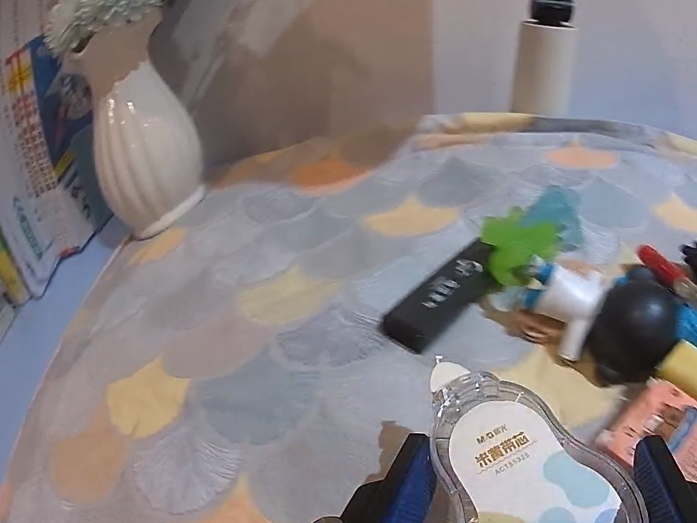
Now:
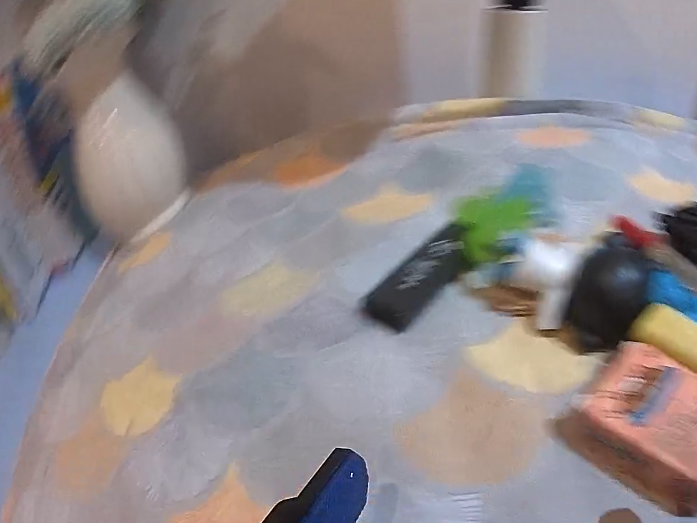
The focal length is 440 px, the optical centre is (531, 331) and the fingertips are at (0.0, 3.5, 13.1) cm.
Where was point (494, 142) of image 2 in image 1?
[520, 159]
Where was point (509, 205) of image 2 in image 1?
[535, 227]
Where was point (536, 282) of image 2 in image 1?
[561, 311]
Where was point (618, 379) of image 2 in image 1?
[641, 417]
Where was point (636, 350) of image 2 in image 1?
[658, 387]
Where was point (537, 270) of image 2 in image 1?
[562, 298]
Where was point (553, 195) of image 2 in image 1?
[578, 219]
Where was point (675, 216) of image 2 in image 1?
out of view
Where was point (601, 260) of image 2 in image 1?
[628, 293]
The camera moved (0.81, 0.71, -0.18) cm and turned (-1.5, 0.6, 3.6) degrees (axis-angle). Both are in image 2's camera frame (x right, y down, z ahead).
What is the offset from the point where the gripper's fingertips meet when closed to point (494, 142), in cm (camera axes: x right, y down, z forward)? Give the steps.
Match in image 1: (520, 159)
Lens distortion: too large to triangulate
Depth ≈ 29.6 cm
Right of the camera ≈ -2.7 cm
Down from the camera ≈ -13.6 cm
From the fingertips = (right, down, depth) − fingertips = (-2.7, -13.6, 29.6) − (0.0, 3.5, 13.1) = (-2.7, -17.1, 16.5) cm
Would closing now pinch that exact spot? no
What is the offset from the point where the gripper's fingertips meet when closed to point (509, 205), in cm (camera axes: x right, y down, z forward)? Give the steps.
Match in image 1: (535, 227)
Lens distortion: too large to triangulate
Depth ≈ 21.9 cm
Right of the camera ≈ -1.2 cm
Down from the camera ≈ -6.5 cm
From the fingertips = (right, down, depth) − fingertips = (-1.2, -6.5, 21.9) − (0.0, 3.5, 13.1) = (-1.2, -10.0, 8.8) cm
Would closing now pinch that exact spot? no
